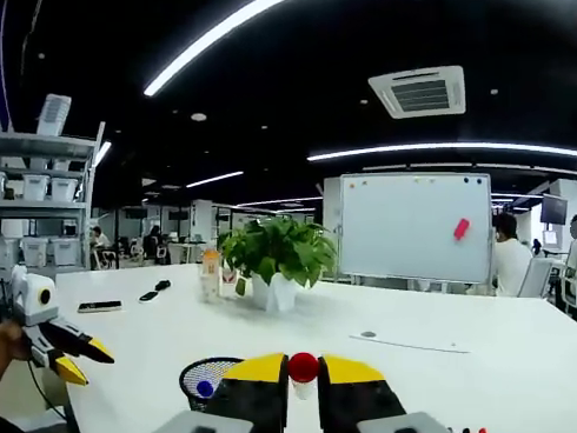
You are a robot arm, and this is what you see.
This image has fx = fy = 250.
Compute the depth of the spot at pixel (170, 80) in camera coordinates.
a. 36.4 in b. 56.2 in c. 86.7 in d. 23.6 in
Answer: c. 86.7 in
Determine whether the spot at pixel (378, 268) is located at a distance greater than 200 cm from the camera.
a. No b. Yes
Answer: a. No
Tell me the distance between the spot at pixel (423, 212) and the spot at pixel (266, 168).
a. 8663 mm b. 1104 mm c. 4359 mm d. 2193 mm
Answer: c. 4359 mm
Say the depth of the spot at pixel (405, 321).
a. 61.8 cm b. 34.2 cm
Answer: a. 61.8 cm
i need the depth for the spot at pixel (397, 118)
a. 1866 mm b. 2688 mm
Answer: b. 2688 mm
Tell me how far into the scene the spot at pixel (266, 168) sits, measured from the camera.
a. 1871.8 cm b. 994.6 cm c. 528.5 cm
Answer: c. 528.5 cm
